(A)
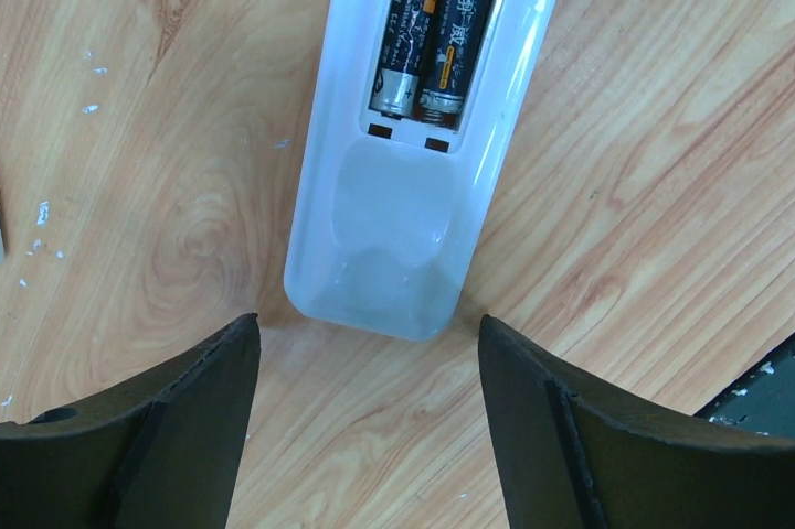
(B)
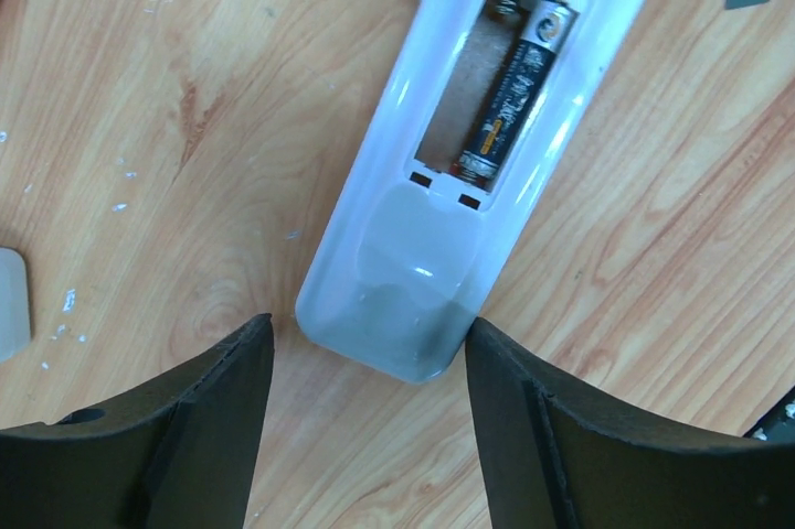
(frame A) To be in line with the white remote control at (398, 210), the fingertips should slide 0.008m to the right.
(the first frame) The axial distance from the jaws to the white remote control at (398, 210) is 0.008m.
